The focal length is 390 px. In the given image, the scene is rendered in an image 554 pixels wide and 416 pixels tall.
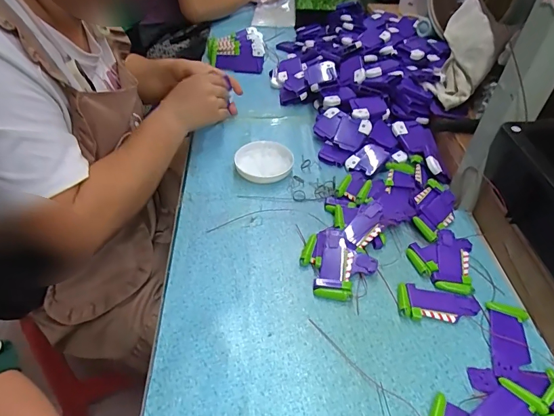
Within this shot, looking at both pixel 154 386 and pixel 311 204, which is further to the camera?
pixel 311 204

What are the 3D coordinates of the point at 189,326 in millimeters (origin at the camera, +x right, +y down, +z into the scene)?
(-96, 130, 424)

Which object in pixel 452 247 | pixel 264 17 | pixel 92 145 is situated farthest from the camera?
pixel 264 17

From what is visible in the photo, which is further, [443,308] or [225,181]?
[225,181]

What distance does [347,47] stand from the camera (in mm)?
775

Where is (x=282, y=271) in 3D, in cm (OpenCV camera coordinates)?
(0.6, 7.8, 47.8)

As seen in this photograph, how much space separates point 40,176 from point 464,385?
52.3cm

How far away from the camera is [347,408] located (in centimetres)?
36.8

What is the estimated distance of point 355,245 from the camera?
0.489m

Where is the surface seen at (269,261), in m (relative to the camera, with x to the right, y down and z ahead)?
(-0.009, 0.068, 0.491)

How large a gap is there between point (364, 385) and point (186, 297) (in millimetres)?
217

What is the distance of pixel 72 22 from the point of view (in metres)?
0.544

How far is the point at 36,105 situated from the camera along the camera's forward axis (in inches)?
18.25

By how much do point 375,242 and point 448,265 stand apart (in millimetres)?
90

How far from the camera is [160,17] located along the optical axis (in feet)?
3.751

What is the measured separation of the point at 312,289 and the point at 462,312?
17.2 cm

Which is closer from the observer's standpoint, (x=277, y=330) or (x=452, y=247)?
(x=277, y=330)

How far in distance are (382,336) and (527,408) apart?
14.0 cm

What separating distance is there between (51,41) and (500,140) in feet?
1.956

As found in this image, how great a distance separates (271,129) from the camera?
2.317ft

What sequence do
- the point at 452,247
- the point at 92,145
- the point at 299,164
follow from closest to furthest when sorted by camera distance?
the point at 452,247 < the point at 92,145 < the point at 299,164

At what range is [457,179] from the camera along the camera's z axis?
1.817 feet

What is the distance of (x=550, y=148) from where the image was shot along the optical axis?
1.434 feet
